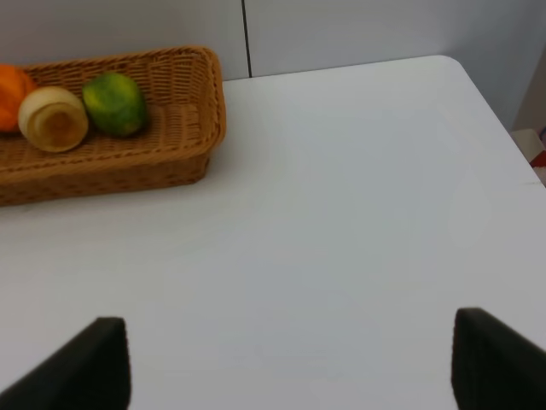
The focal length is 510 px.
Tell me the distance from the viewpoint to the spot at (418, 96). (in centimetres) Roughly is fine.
62 centimetres, roughly.
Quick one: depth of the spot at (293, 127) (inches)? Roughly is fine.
The depth is 23 inches.
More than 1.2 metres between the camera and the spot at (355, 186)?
No.
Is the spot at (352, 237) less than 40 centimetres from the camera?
No.
